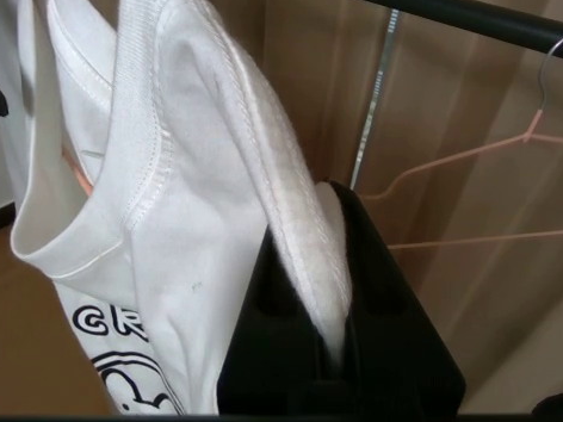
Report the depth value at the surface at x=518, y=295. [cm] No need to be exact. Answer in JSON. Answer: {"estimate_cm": 64}
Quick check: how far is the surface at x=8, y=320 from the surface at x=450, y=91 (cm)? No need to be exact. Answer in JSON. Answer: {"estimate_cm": 155}
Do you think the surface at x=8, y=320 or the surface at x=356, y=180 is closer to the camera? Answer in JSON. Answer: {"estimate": "surface at x=356, y=180"}
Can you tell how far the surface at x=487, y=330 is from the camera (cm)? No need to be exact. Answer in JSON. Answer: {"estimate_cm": 73}
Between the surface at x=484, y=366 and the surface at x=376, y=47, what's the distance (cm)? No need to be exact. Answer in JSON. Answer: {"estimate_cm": 66}
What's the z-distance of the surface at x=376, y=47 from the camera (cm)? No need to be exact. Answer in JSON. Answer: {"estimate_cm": 57}
